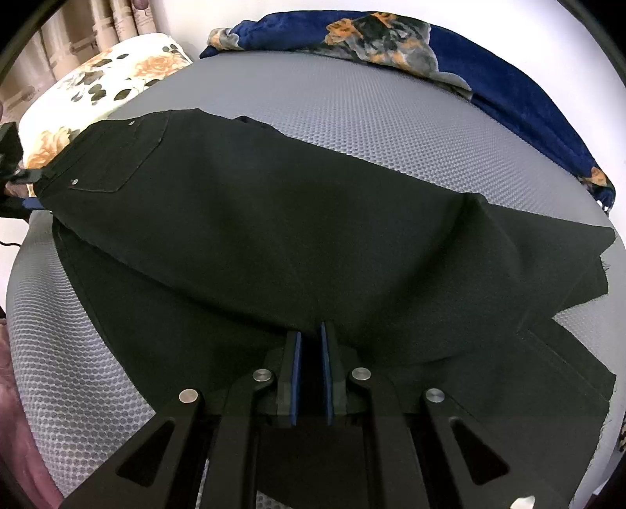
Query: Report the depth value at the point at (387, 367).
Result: 0.113 m
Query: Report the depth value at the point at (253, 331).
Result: 0.123 m
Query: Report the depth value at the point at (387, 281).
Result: 0.131 m
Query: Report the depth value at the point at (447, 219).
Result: 0.153 m
